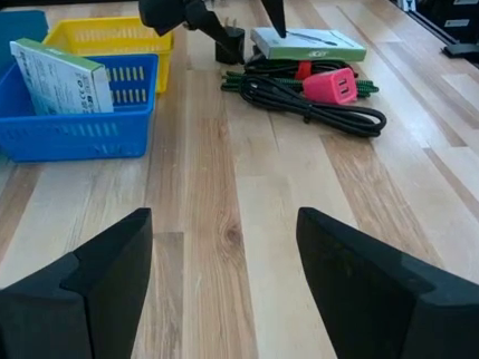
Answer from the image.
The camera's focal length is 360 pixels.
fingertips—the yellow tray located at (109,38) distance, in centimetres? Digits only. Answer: 42.9
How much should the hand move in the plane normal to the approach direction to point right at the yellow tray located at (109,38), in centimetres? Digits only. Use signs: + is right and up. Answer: -12.5, 4.6
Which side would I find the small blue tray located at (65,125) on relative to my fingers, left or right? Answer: left
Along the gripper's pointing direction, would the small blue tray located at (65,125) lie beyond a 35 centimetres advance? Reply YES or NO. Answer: NO
